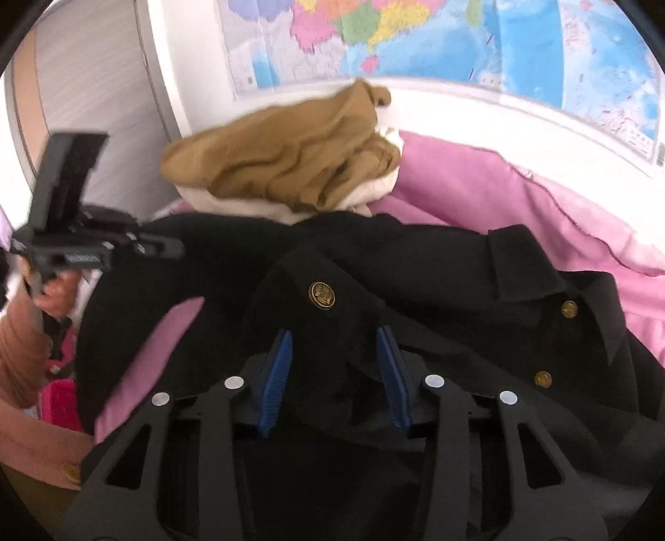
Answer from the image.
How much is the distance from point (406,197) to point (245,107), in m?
roughly 0.534m
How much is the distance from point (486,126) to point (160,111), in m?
roughly 1.466m
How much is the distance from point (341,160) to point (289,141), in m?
roughly 0.059m
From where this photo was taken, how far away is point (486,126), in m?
roughly 0.229m
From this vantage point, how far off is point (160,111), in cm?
roughly 92.3cm
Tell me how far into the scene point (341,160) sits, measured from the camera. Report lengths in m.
roughly 0.217m
